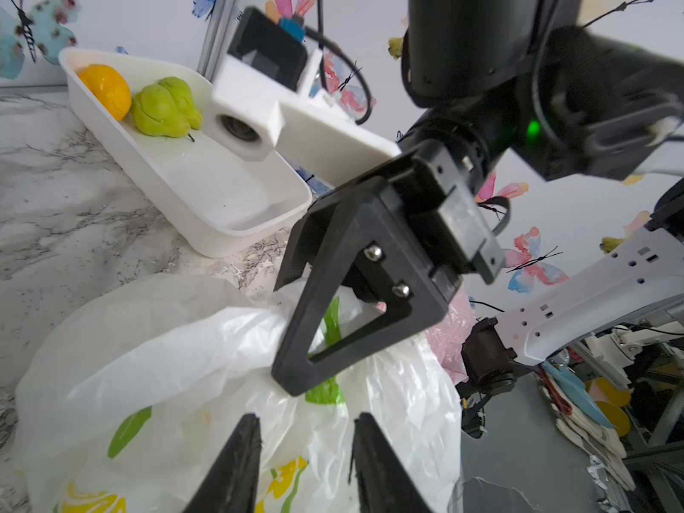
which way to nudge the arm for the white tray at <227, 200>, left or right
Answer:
left
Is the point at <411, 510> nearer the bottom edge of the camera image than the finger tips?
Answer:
yes
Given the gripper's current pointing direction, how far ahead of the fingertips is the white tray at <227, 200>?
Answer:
42.0cm
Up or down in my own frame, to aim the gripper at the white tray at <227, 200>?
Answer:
down
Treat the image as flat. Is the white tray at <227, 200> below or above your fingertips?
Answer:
above
